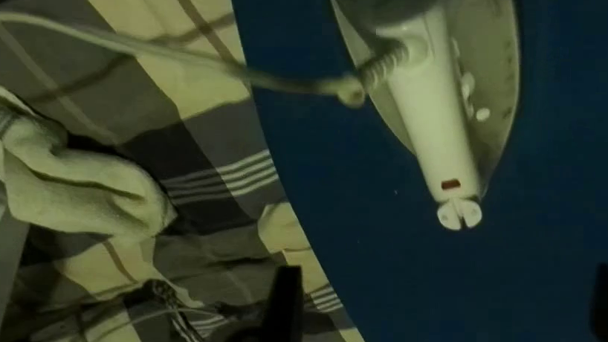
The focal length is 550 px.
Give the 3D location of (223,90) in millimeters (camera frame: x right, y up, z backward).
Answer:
(-69, 70, -489)

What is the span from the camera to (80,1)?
1.415 ft

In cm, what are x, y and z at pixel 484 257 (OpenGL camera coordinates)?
(19.4, -9.3, -56.6)

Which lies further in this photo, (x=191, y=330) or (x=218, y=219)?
(x=191, y=330)

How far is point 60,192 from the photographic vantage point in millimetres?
533

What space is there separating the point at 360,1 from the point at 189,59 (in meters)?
0.23

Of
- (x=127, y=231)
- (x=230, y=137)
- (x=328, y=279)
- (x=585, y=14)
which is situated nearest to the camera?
(x=585, y=14)

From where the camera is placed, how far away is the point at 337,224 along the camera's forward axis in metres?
0.56

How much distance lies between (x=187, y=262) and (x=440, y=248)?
0.31 meters

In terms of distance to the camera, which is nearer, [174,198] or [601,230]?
[601,230]

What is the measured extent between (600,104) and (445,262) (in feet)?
0.79

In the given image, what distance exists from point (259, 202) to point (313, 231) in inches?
2.60

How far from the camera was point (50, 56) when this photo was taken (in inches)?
18.44

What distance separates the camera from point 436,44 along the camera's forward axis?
255 millimetres

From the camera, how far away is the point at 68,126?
522mm

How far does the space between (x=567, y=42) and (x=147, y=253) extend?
0.51 m

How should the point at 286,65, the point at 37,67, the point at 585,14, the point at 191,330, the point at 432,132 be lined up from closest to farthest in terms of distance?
1. the point at 432,132
2. the point at 585,14
3. the point at 286,65
4. the point at 37,67
5. the point at 191,330

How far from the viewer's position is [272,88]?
45.2 centimetres

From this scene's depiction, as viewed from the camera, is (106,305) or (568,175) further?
(106,305)

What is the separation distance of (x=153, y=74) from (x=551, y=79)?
1.059 ft

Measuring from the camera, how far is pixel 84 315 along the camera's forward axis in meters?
0.78

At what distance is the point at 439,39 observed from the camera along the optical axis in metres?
0.25

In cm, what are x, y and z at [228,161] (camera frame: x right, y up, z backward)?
(-7.4, 0.9, -55.1)
